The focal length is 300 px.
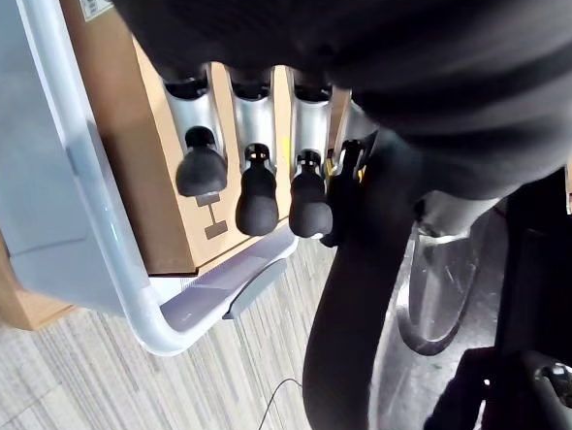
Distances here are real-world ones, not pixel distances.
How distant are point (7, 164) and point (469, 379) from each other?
1.790 feet

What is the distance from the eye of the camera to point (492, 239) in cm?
20.2

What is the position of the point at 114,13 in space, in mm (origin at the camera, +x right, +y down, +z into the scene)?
(-149, -175, 278)

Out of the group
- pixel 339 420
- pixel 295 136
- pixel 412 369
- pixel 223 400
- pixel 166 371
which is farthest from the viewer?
pixel 223 400

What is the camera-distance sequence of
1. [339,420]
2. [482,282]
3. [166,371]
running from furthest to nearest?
[166,371]
[482,282]
[339,420]

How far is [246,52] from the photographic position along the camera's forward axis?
0.076 metres

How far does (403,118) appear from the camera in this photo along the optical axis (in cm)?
6.6

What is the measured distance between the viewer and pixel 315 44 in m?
0.064

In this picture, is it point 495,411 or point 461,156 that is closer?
point 461,156

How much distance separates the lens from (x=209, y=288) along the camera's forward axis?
42.8 centimetres

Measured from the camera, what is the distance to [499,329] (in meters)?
0.197

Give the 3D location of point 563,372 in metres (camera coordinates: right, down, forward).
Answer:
(0.097, 0.055, 0.100)

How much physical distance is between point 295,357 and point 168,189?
146.3 cm

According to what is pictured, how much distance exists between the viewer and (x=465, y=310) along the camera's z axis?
188 millimetres

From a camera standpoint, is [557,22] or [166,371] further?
[166,371]

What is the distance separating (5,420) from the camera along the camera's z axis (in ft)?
1.836

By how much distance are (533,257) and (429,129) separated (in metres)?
0.201

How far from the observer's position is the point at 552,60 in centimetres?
5.3

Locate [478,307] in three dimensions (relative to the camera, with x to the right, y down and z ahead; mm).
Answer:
(125, 60, 192)

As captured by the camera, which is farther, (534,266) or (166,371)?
(166,371)

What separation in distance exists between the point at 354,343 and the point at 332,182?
2.24 inches

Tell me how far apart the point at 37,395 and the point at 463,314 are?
0.803m

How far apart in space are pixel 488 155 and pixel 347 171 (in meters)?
0.054
